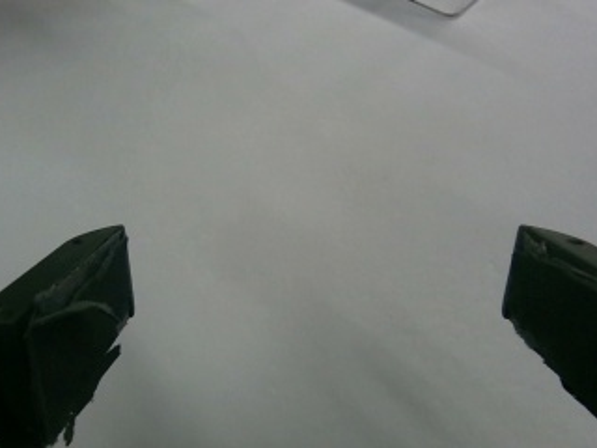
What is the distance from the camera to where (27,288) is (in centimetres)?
6.4

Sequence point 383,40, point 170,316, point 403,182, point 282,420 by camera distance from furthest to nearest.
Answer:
point 383,40, point 403,182, point 170,316, point 282,420

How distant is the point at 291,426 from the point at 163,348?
63 mm

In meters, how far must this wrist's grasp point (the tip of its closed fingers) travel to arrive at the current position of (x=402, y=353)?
0.077

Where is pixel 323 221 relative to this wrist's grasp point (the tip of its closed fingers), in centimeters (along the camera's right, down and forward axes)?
(0.8, -0.8, 8.0)

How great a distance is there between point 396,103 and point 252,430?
0.569 feet

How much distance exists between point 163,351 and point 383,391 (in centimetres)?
9.2

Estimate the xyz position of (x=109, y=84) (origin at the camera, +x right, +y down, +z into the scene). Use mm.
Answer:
(-120, -88, 250)

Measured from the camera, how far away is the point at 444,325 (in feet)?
0.545

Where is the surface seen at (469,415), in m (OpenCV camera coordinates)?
(0.062, 0.070, 0.151)

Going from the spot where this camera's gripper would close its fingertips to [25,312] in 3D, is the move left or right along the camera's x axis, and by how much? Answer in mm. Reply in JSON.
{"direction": "left", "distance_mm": 44}

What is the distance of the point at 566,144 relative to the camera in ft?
0.653

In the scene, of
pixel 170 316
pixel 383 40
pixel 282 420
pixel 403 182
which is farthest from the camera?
pixel 383 40

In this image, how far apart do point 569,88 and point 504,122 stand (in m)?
0.041

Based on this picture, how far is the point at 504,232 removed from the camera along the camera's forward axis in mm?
182

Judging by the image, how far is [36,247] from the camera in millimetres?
200

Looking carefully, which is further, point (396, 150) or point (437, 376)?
point (396, 150)

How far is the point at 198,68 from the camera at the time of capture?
0.249 m

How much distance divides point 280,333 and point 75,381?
4.32 inches

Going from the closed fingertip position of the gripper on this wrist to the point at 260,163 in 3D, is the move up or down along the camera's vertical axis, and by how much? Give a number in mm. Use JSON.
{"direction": "up", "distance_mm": 38}

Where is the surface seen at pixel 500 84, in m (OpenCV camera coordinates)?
(0.107, -0.074, 0.220)

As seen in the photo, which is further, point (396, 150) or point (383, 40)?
point (383, 40)

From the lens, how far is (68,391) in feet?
0.214

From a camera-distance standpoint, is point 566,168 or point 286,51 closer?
point 566,168

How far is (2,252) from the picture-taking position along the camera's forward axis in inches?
7.89

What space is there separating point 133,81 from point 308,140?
4.85 inches

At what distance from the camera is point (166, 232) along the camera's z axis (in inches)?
7.77
